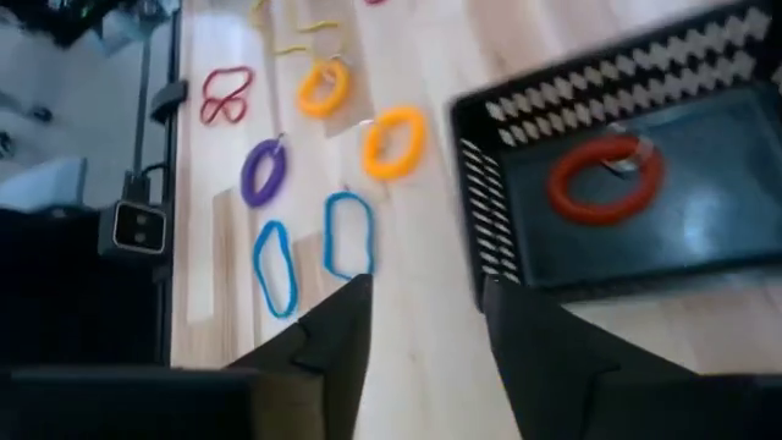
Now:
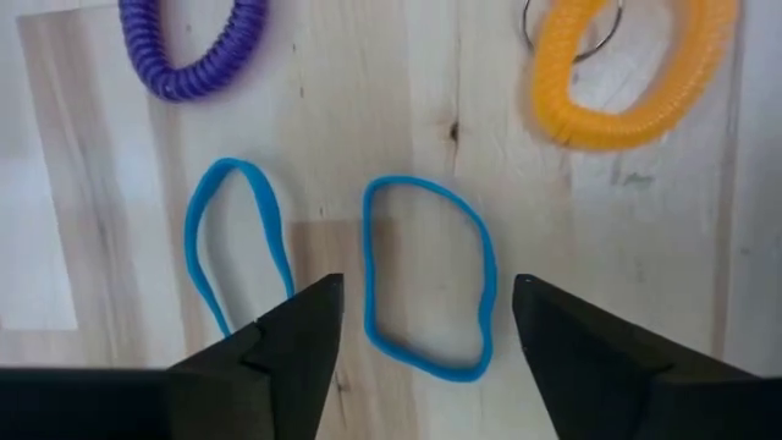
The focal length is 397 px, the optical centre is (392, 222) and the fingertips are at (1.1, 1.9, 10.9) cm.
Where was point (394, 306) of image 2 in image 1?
[333, 254]
